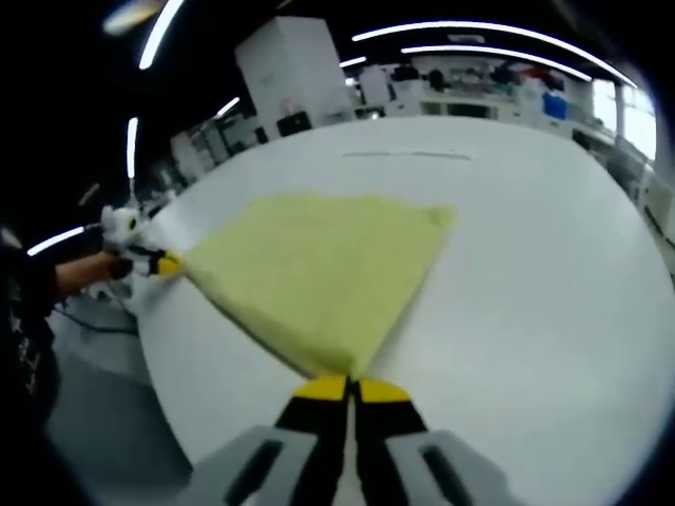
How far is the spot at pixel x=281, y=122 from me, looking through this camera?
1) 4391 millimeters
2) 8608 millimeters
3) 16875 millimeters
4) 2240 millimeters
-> 4
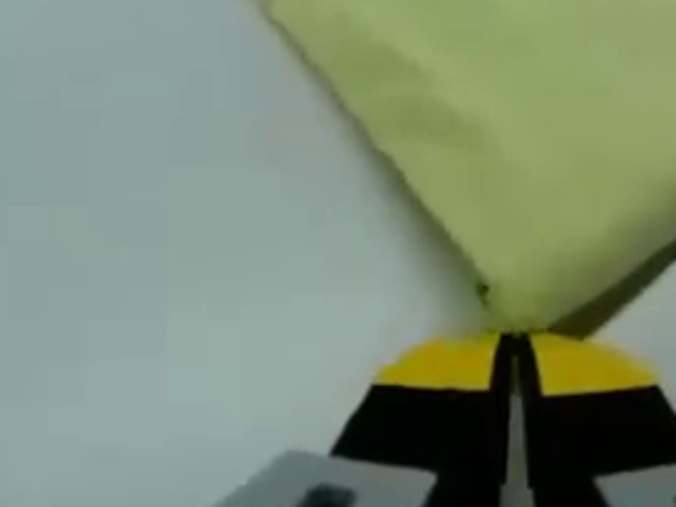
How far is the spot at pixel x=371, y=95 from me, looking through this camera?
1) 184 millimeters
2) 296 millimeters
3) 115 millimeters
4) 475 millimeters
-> 1
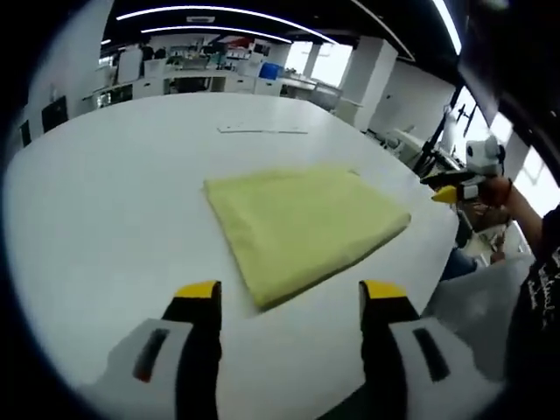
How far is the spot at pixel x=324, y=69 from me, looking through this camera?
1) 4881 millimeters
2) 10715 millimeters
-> 1
